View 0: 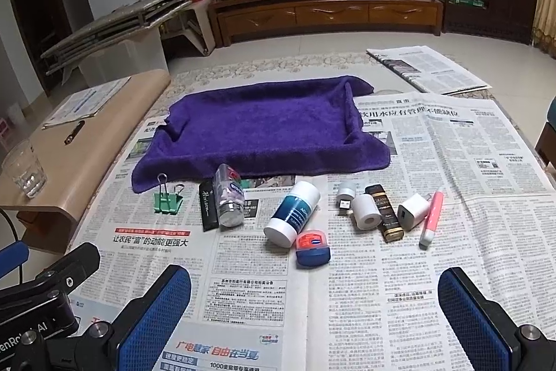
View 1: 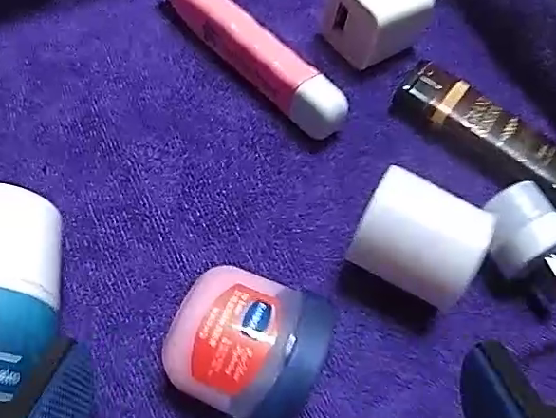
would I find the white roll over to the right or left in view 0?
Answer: right
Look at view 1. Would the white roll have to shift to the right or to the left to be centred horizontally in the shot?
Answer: left
